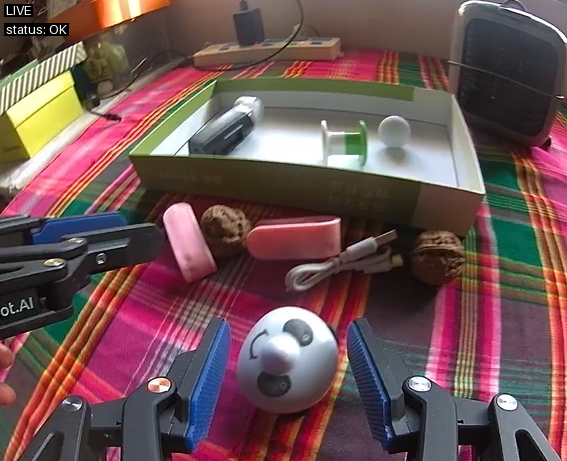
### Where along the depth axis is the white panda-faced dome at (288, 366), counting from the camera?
About 10.6 centimeters.

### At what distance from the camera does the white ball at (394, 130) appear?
About 21.6 centimeters.

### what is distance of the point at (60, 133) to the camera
About 40.7 centimeters.

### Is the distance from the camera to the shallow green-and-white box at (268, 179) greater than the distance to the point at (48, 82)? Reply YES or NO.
NO.

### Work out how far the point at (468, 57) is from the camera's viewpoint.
About 21.0 centimeters.

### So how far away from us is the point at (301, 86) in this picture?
About 27.6 centimeters.

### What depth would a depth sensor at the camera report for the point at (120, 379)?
About 12.7 centimeters.

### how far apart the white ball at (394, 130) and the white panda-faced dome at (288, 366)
About 18.8 centimeters.

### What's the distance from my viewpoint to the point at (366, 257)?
About 15.2 centimeters.

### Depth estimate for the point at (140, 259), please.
About 13.3 centimeters.

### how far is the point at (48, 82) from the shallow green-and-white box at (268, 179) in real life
About 47.1 centimeters.

